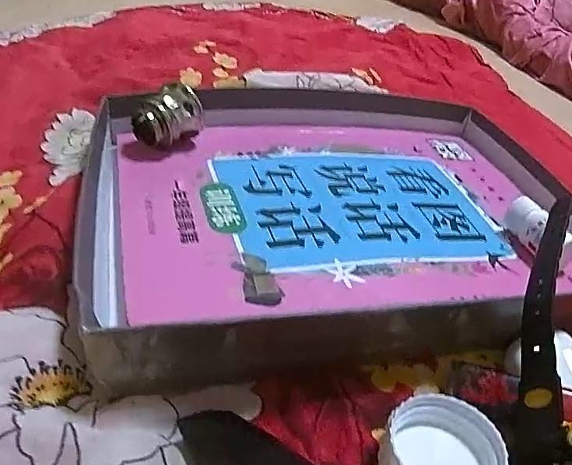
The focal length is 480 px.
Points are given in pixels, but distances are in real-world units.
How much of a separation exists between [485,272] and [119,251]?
0.19 meters

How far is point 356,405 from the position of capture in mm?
181

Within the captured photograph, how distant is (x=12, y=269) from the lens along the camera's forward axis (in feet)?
0.69

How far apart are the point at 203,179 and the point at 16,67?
0.32 metres

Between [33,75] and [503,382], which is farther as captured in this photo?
[33,75]

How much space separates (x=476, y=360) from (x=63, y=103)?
345mm

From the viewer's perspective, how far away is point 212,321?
154 millimetres

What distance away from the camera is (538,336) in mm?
171

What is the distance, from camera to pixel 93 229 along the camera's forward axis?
21.2 cm

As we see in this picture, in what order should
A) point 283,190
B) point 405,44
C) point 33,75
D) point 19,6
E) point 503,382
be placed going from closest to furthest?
point 503,382 < point 283,190 < point 33,75 < point 405,44 < point 19,6

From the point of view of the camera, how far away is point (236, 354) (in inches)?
6.59

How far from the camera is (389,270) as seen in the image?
0.774 feet

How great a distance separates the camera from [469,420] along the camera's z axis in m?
0.17

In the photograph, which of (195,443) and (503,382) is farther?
(503,382)

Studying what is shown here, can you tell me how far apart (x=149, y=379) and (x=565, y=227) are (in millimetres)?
193

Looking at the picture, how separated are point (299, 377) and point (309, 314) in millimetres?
39

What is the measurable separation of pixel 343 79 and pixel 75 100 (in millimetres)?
233

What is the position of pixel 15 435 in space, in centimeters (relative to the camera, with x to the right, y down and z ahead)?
(-8.9, 6.2, 12.8)

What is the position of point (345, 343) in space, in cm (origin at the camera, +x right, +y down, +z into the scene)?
(2.3, 4.2, 17.8)

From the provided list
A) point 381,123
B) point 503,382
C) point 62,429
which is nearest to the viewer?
point 62,429

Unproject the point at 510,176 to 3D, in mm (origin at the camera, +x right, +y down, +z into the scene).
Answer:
(175, -54, 351)

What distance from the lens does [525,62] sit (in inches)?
31.36

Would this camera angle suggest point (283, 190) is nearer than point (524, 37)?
Yes
